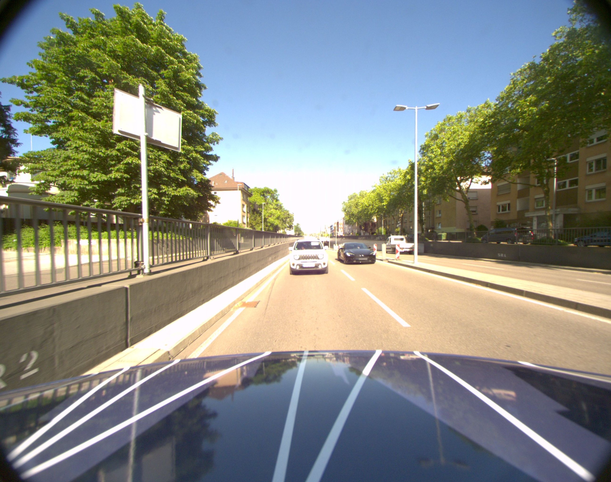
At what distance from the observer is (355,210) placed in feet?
252

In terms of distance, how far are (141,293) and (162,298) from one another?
1.55 ft

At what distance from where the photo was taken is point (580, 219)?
22029mm

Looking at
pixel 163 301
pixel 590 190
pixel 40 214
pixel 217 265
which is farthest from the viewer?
pixel 40 214

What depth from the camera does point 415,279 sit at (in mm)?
8619

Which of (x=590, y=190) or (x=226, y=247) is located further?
(x=590, y=190)

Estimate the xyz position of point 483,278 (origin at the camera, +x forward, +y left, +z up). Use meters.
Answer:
(7.75, -6.39, -1.28)

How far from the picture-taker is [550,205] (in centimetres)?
2473

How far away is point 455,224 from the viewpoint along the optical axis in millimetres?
41186

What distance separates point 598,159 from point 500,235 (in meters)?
15.7

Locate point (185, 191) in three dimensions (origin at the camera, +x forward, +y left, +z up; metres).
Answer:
(12.40, 7.00, 2.99)

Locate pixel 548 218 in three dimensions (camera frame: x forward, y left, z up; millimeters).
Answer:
(20223, -22825, 2321)

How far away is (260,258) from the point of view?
422 inches

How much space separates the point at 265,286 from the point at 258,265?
199cm

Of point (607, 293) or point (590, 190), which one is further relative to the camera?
point (590, 190)

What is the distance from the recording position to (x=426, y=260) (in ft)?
58.7

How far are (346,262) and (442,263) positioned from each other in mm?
6692

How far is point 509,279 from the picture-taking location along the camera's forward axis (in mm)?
8725

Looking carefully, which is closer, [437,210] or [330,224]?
[437,210]

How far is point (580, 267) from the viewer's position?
11.2m

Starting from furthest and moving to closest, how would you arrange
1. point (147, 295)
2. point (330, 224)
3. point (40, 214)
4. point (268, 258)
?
point (330, 224), point (40, 214), point (268, 258), point (147, 295)

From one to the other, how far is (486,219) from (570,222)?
19.8 metres

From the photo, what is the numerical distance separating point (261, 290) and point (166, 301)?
4124 mm
